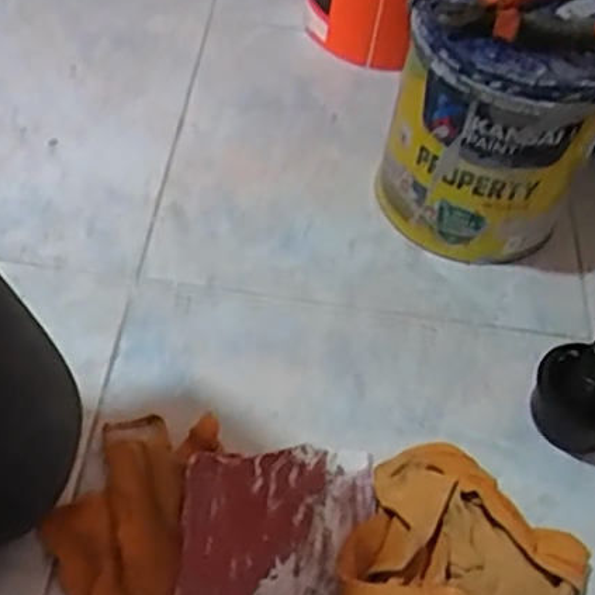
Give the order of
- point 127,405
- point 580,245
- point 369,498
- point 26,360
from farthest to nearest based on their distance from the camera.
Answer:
point 580,245 > point 127,405 > point 369,498 > point 26,360

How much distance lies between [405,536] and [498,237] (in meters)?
0.302

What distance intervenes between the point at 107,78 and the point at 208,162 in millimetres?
166

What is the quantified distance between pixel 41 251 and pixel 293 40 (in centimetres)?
41.5

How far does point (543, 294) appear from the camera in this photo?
2.484ft

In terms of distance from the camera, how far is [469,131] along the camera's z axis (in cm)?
66.7

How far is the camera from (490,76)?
621mm

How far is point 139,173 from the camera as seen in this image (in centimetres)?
80.3

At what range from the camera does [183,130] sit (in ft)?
2.891

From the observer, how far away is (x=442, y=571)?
1.810 feet

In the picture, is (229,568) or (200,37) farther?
(200,37)

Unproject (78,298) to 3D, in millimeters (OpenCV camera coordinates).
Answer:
(-183, 1, 703)

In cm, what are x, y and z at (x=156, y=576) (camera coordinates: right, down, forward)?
(-9.0, 17.9, 54.0)

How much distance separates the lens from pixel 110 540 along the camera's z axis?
56.4cm

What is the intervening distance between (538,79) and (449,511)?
0.318m

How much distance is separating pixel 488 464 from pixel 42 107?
559 mm

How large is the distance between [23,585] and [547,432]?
40.2 cm

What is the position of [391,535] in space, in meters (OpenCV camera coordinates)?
(0.062, 0.156, 0.552)

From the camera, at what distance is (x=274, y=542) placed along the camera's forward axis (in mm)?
556

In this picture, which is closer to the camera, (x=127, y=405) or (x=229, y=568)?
(x=229, y=568)

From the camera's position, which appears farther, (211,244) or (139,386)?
(211,244)

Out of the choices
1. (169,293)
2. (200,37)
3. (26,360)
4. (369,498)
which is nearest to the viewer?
(26,360)

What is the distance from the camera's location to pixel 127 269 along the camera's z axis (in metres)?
0.733
